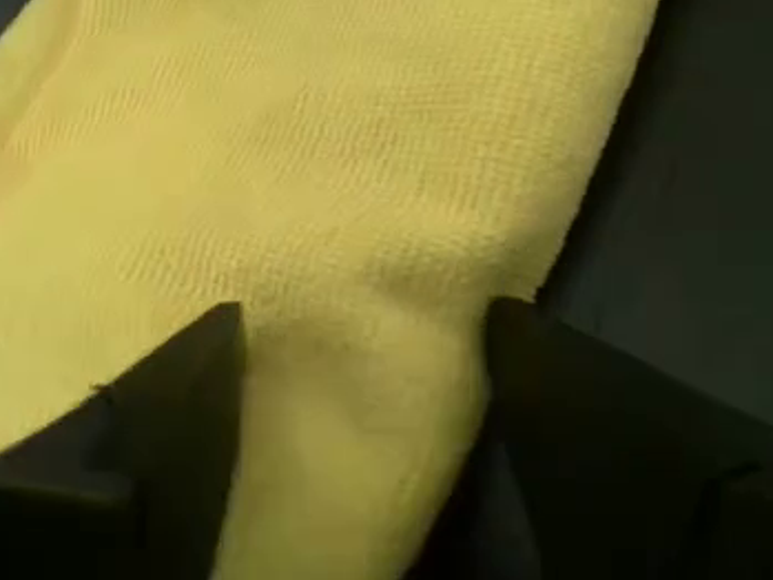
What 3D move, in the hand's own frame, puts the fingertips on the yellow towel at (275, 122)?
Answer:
Left 1.4 cm / up 2.5 cm / forward 3.1 cm
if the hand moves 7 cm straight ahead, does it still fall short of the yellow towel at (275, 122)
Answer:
No
